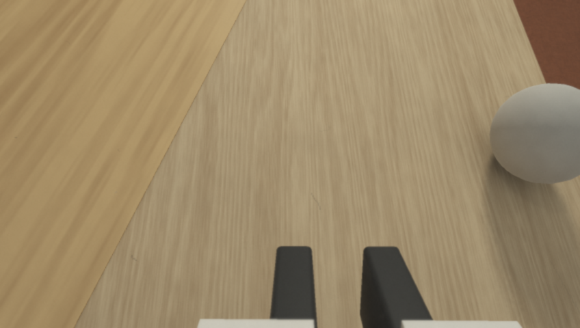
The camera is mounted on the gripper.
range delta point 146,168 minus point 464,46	-8.3 centimeters.
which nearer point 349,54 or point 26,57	Point 26,57.
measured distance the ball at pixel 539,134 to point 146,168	20.1 centimeters.
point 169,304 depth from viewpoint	17.8 centimeters.
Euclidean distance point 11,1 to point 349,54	20.9 centimeters.
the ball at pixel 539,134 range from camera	20.2 centimeters.
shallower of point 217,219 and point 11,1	Point 217,219.
